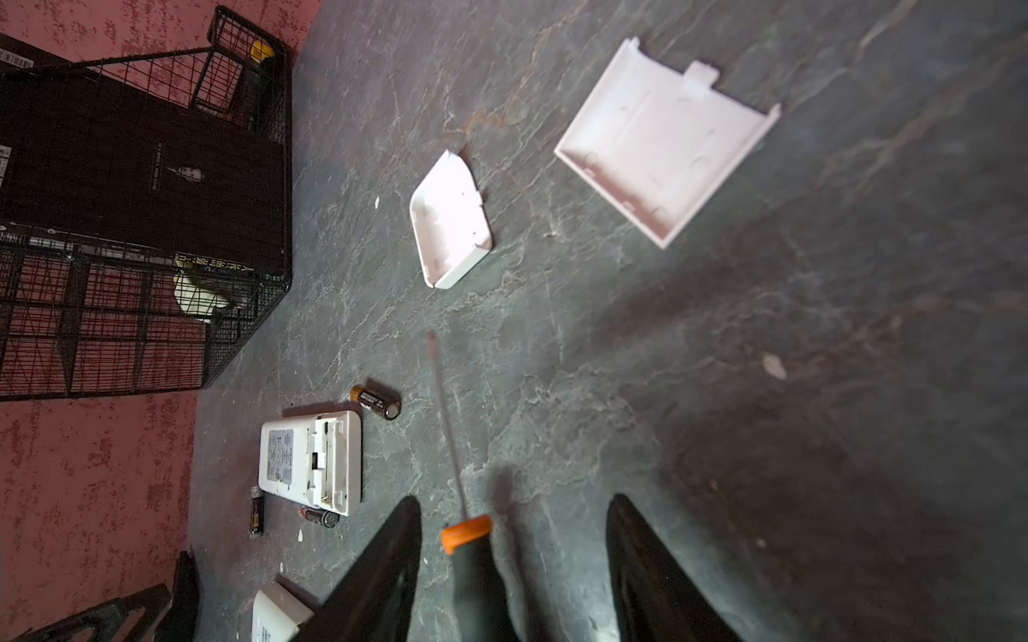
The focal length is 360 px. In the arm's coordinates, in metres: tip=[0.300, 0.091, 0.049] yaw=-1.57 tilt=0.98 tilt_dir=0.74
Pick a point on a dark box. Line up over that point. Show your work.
Dark box: pixel (140, 156)
Spot straight below the gripper: (582, 489)
Error right in the image ≈ -0.332 m
Error up in the image ≈ 0.206 m
Image right, in the arm's axes = (cos(yaw), sin(yaw)) = (cos(-1.57), sin(-1.57)) = (0.001, -1.000)
Image up, in the arm's axes = (-sin(yaw), cos(yaw)) = (1.000, 0.001)
Move = error right × image right + error up × image up = -0.332 × (0.001, -1.000) + 0.206 × (1.000, 0.001) = (0.206, 0.332) m
New position = tip + move = (0.300, 0.091) + (0.206, 0.332) = (0.506, 0.423) m
Distance to move = √(0.206² + 0.332²) = 0.391 m
Lined up already (within 0.02 m)? 0.391 ≥ 0.02, so no
